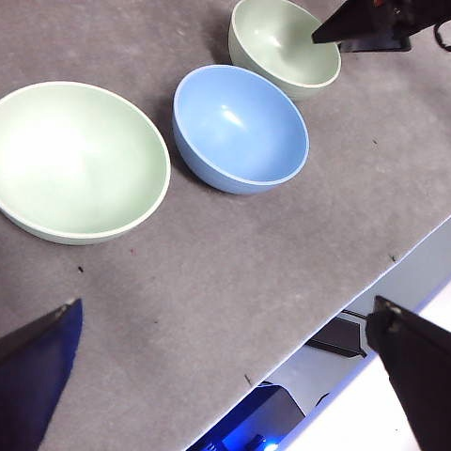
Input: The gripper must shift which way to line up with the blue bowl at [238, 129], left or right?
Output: right
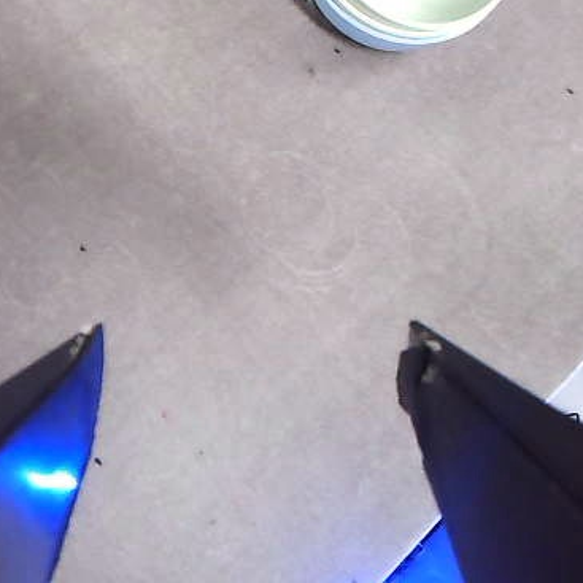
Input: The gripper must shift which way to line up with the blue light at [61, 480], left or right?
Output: left
